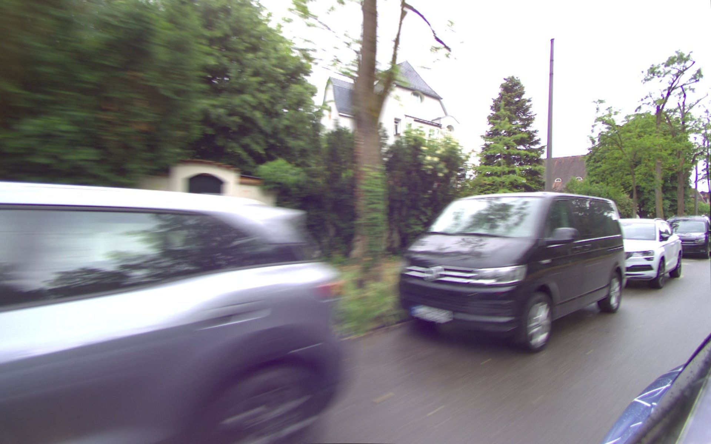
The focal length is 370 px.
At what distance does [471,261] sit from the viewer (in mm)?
4237

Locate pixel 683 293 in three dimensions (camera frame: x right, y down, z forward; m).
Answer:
(6.95, 1.51, 7.67)

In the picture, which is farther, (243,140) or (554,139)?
(554,139)

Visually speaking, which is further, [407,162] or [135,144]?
[407,162]

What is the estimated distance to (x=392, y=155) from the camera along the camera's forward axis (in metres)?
11.0

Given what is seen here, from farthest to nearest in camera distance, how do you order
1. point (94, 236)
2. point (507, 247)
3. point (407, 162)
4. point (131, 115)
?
point (407, 162), point (131, 115), point (507, 247), point (94, 236)

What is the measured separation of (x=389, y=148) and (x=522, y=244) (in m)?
7.26

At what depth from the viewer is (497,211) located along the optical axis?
625 centimetres

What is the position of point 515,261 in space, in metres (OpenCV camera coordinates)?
(1.81, 0.46, 4.04)

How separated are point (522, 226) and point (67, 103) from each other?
23.2 feet

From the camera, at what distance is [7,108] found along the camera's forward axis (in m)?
5.67

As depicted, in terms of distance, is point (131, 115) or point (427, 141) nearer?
point (131, 115)

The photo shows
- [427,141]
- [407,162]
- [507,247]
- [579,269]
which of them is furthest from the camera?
[427,141]

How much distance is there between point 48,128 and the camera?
217 inches

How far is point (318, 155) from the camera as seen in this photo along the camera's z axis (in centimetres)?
1043

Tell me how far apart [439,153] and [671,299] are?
6.80m

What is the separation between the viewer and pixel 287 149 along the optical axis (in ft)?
54.6

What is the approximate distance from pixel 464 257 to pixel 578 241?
2060 mm

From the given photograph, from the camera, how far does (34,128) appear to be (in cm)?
532

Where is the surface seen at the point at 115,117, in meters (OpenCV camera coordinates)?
(-4.36, -1.79, 6.80)

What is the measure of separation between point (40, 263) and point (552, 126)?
2130 cm

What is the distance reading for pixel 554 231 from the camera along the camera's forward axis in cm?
452

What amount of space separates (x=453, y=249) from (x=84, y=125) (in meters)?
6.46
